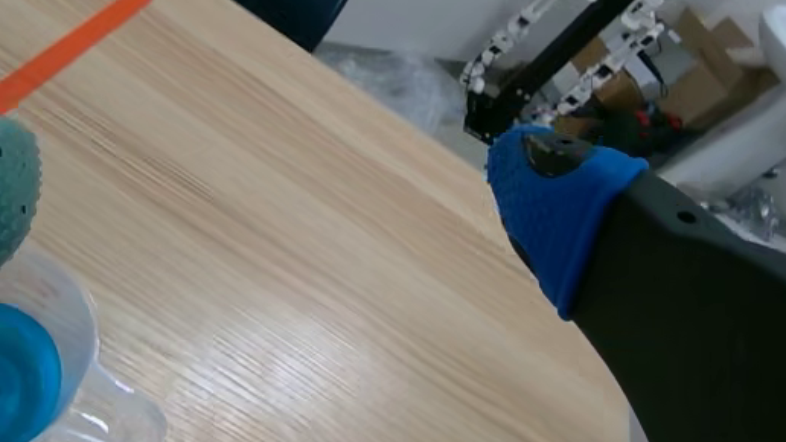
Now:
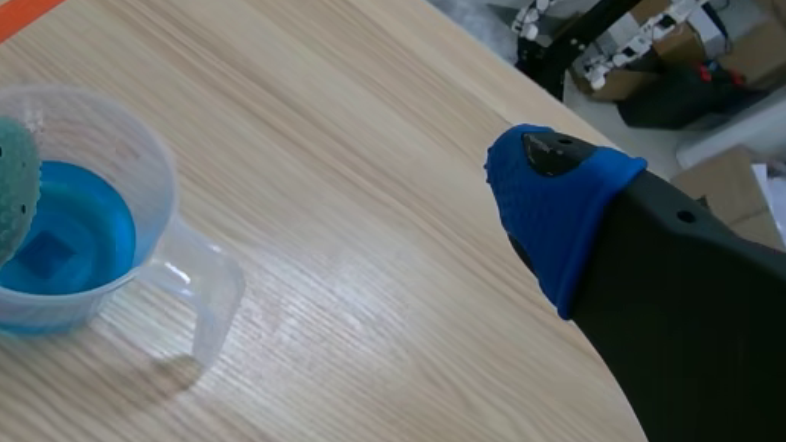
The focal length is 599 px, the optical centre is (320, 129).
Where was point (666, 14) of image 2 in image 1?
[603, 64]
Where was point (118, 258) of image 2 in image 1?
[44, 395]
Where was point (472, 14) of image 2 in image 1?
[421, 70]
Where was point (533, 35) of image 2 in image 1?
[481, 88]
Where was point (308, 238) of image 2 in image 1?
[242, 347]
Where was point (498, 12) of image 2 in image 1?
[446, 66]
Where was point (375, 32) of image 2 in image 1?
[309, 125]
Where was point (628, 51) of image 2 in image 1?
[571, 99]
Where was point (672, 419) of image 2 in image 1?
on the gripper
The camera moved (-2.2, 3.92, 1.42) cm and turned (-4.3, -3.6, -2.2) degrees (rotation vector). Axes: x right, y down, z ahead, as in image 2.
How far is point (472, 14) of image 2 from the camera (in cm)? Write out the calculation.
Same point in image 1: (421, 70)
Lens distortion: small
Without the rotation = (421, 70) rotated by (4.3, 3.6, 2.2) degrees = (465, 28)
Shift in y = 28 - 14 = 14 px
Pixels from centre = 28 - 129 = -101 px
Depth = (focal length × move down - pixels from centre × move ahead) / shift = (599 × 3.92 - (-101) × 1.42) / 14 = (2348.08 - (-143.42)) / 14 = 2491.5 / 14 = 178.0 cm
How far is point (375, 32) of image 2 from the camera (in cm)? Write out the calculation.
Same point in image 1: (309, 125)
Lens distortion: small
Without the rotation = (309, 125) rotated by (4.3, 3.6, 2.2) degrees = (348, 80)
Shift in y = 80 - 32 = 48 px
Pixels from centre = 80 - 129 = -49 px
Depth = (focal length × move down - pixels from centre × move ahead) / shift = (599 × 3.92 - (-49) × 1.42) / 48 = (2348.08 - (-69.58)) / 48 = 2417.66 / 48 = 50.4 cm
